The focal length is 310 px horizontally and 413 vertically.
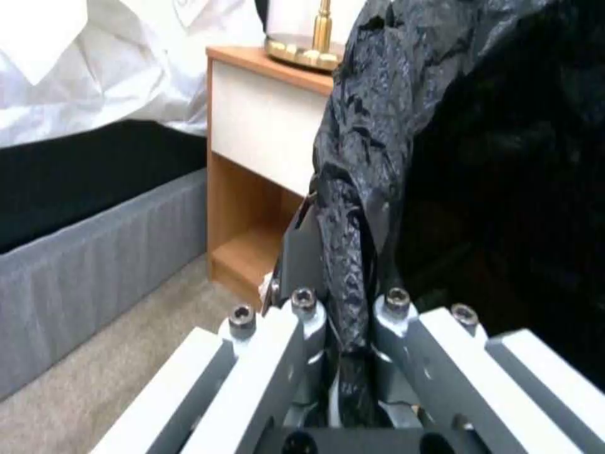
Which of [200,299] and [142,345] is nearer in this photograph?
[142,345]

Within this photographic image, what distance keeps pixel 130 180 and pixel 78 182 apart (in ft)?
0.332

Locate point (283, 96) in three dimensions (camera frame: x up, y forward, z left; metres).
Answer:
(0.178, 0.562, 0.032)

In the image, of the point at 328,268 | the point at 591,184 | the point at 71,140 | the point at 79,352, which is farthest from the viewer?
the point at 79,352

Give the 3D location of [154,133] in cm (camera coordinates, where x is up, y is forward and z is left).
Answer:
(15.2, 66.8, 31.9)

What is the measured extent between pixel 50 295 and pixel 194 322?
26.5 cm

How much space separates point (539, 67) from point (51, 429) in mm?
698

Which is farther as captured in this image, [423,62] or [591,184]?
[591,184]

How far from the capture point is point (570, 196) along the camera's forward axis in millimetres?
179

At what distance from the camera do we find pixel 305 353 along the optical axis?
0.301 ft

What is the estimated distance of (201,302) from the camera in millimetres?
745

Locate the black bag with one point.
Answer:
[378, 127]

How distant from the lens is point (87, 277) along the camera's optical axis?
1.944 ft

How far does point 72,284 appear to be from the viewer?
570 mm

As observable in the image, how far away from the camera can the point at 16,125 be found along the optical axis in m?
0.413

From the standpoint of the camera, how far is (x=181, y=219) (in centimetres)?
78.6

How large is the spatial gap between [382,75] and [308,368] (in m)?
0.083

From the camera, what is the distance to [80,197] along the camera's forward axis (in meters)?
0.559
